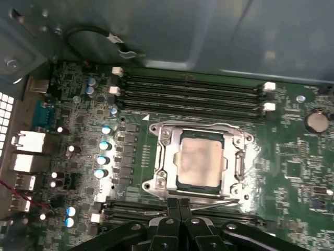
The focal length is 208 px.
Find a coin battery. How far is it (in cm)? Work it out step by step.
Position in the image: (317, 121)
Edge pixels: (304, 122), (328, 122)
Apparent size = 328 - 304 = 24 px
Actual size: about 2.3 cm
Distance = focal length * actual size / apparent size = 208 * 2.3 / 24 = 19.9 cm
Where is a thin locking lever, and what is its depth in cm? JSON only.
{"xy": [231, 202], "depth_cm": 19.1}
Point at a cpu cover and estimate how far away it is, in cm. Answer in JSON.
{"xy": [165, 154], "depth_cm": 19.6}
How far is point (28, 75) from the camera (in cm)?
18.3
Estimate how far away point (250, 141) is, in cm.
20.2
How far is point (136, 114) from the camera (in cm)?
20.8
